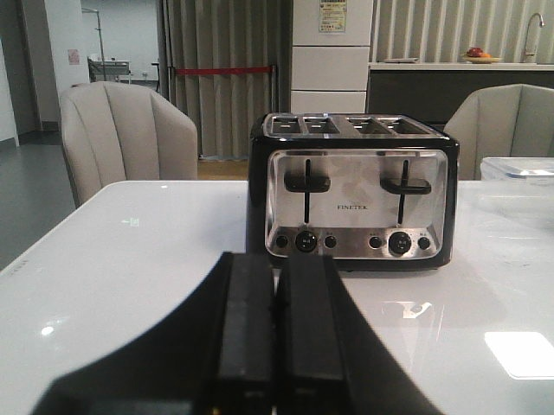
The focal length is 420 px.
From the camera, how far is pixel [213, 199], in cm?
81.2 cm.
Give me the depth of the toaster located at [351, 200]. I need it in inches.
20.1 in.
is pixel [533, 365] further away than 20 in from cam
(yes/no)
No.
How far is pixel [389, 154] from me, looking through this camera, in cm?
49.1 cm.
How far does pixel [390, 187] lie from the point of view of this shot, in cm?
49.4 cm.
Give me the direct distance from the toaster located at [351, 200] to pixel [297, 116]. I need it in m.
0.221 m.
